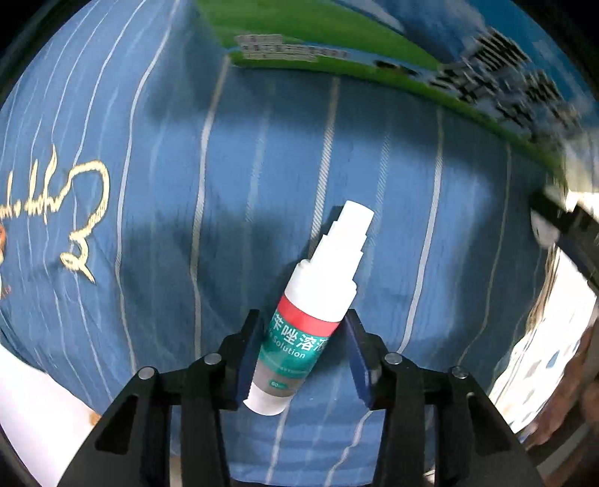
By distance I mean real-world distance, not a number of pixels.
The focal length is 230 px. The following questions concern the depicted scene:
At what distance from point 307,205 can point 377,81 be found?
6.9cm

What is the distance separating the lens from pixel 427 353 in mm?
113

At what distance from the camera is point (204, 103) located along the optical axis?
8.7 cm

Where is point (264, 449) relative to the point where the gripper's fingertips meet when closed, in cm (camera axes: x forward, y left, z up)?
(0.6, 2.9, -12.6)

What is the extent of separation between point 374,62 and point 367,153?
0.042 m

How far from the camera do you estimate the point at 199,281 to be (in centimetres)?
10.8

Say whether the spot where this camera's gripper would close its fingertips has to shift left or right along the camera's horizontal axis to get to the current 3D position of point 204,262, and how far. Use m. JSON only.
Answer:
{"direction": "left", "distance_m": 0.046}

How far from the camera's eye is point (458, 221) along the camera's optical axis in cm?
9.7

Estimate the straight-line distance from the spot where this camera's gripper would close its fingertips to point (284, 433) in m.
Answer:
0.098

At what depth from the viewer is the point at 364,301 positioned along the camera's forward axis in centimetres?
10.8

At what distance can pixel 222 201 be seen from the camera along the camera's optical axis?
9.9 cm

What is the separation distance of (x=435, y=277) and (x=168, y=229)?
138 millimetres

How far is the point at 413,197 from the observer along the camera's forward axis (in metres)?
0.096

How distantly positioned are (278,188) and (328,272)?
4.2 cm

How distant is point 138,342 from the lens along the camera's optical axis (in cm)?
11.9

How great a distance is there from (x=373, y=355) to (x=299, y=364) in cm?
3.9

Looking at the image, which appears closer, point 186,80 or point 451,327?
point 186,80

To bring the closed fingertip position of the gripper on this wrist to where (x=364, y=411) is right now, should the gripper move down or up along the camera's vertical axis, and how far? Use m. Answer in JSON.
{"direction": "down", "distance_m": 0.071}

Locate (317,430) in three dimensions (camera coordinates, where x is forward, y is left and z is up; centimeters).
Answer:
(12.8, -1.2, -12.6)

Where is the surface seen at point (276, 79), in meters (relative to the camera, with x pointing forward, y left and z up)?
(0.084, 0.011, 0.081)

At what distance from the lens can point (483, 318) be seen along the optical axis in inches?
4.24

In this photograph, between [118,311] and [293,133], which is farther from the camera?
[118,311]

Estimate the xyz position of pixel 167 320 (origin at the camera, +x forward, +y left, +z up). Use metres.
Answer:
(0.114, 0.077, -0.038)
